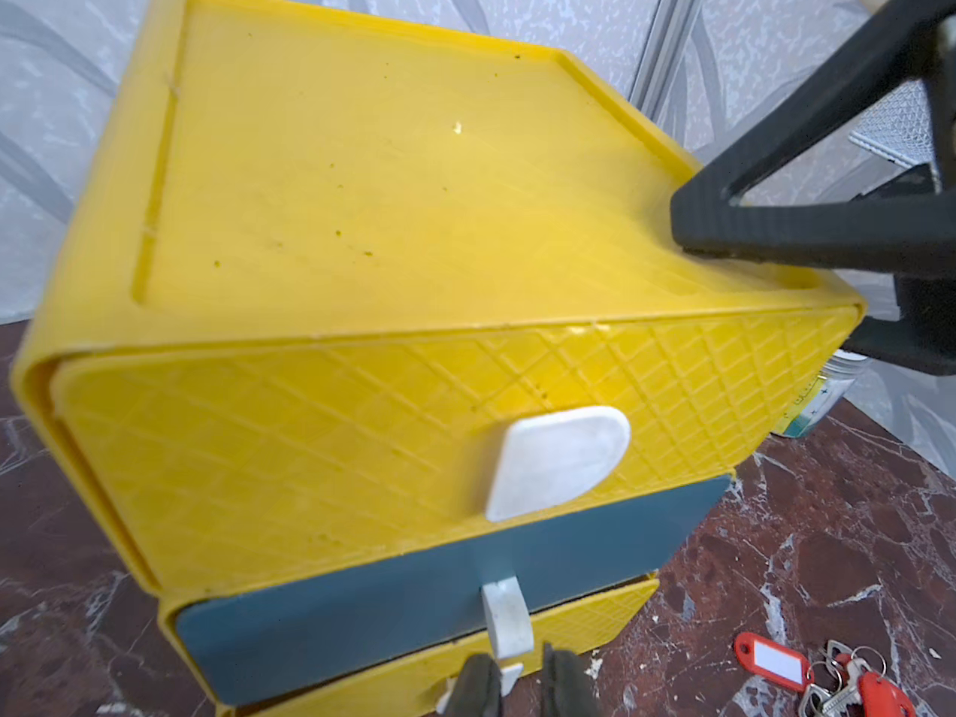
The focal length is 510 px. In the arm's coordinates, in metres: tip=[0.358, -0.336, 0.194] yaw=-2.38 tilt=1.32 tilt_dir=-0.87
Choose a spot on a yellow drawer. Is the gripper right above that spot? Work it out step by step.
Yellow drawer: at (361, 705)
Going straight down, the gripper lands: below the picture
Error right in the picture ≈ -0.035 m
Error up in the picture ≈ 0.032 m
Picture right, in the arm's axes = (cos(yaw), sin(yaw)) = (cos(-2.38), sin(-2.38)) = (-0.724, -0.690)
Picture up, in the arm's axes = (-sin(yaw), cos(yaw)) = (0.690, -0.724)
Move = error right · picture right + error up · picture up = -0.035 · (-0.724, -0.690) + 0.032 · (0.690, -0.724) = (0.047, 0.001) m
New position = tip + move = (0.358, -0.336) + (0.047, 0.001) = (0.405, -0.335) m
Length of the move = √(0.047² + 0.001²) = 0.047 m
Lined up (within 0.02 m)? 0.047 ≥ 0.02, so no
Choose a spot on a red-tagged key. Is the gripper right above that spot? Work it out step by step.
Red-tagged key: at (766, 658)
Going straight down, the gripper lands: below the picture
Error right in the picture ≈ 0.194 m
Error up in the picture ≈ 0.091 m
Picture right, in the arm's axes = (cos(yaw), sin(yaw)) = (cos(-2.38), sin(-2.38)) = (-0.724, -0.690)
Picture up, in the arm's axes = (-sin(yaw), cos(yaw)) = (0.690, -0.724)
Move = error right · picture right + error up · picture up = 0.194 · (-0.724, -0.690) + 0.091 · (0.690, -0.724) = (-0.078, -0.200) m
New position = tip + move = (0.358, -0.336) + (-0.078, -0.200) = (0.280, -0.536) m
Length of the move = √((-0.078)² + (-0.200)²) = 0.215 m
Lined up (within 0.02 m)? 0.215 ≥ 0.02, so no
